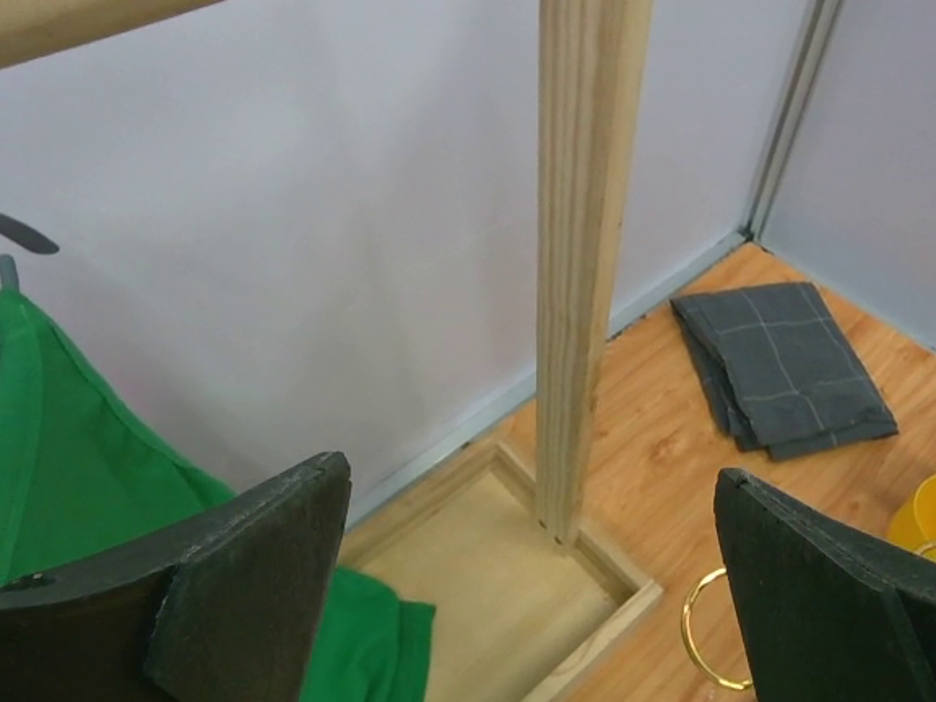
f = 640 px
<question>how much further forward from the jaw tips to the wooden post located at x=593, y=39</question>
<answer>About 18.2 centimetres</answer>
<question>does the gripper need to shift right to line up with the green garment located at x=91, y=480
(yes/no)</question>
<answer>No</answer>
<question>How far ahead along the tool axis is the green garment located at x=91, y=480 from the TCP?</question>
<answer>About 7.5 centimetres</answer>
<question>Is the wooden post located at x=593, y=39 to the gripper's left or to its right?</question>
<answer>Right</answer>
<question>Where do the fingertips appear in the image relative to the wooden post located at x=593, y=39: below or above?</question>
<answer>Below</answer>
